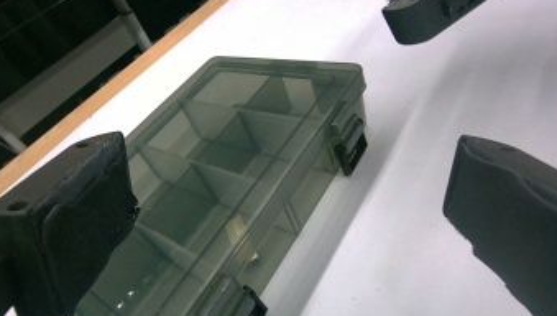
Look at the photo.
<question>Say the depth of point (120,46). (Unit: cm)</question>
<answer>174.9</answer>
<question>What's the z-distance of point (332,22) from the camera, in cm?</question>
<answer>37.7</answer>
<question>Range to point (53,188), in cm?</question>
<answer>6.7</answer>
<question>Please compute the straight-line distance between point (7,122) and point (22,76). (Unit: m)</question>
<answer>0.329</answer>
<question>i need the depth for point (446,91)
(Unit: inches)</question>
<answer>9.9</answer>
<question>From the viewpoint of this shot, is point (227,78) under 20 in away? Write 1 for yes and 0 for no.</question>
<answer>1</answer>
